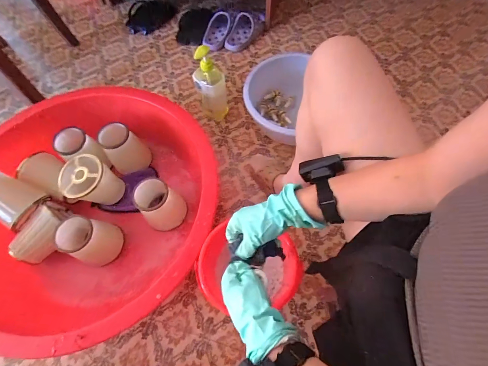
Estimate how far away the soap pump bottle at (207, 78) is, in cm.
84.3
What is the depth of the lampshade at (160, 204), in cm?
73.2
